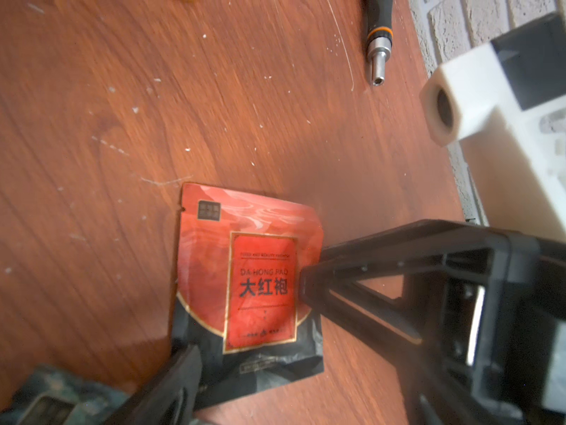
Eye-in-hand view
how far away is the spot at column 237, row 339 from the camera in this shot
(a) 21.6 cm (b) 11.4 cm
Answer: b
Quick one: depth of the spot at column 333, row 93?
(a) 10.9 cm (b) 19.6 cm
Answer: b
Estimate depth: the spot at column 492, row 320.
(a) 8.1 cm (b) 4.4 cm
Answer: a
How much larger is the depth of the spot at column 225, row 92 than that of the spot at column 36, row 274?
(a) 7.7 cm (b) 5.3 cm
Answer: b
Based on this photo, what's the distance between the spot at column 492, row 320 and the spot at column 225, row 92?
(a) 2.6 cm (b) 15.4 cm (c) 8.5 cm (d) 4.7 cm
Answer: b
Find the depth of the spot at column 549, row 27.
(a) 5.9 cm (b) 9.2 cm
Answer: b
